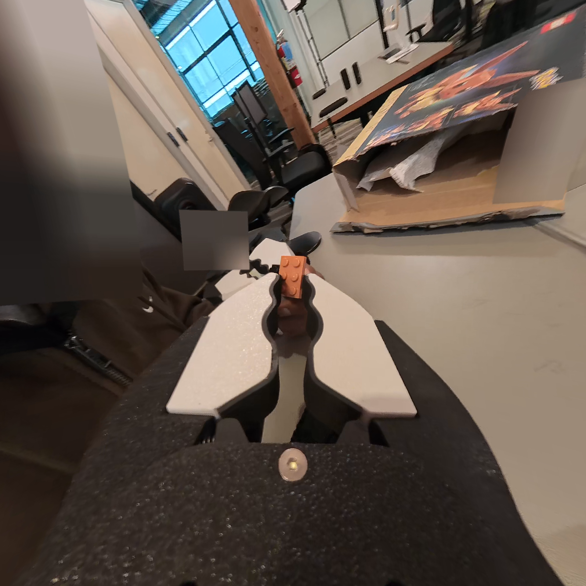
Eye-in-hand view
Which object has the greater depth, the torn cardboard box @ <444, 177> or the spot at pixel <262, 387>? the torn cardboard box @ <444, 177>
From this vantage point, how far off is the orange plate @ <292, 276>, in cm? ~14.0 centimeters
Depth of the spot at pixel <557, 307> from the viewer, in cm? ~18.4 centimeters
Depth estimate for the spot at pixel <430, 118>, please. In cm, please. ~32.5 centimeters
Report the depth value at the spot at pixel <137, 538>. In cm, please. ~4.1 centimeters
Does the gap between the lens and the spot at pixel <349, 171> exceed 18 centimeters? yes
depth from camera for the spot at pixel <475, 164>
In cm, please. ~33.7 centimeters
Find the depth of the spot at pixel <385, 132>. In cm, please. ~36.9 centimeters
